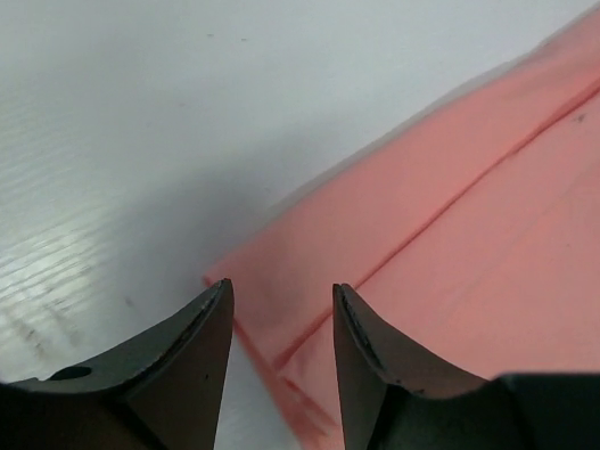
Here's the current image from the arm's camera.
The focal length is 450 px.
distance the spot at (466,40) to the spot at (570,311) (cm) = 17.6
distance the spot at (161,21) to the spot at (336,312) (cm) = 15.5
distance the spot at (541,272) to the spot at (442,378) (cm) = 22.4
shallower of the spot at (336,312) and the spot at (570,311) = spot at (336,312)
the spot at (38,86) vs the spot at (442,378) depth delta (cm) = 11.2
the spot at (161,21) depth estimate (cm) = 20.1
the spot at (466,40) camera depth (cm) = 25.9
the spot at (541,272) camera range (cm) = 26.1
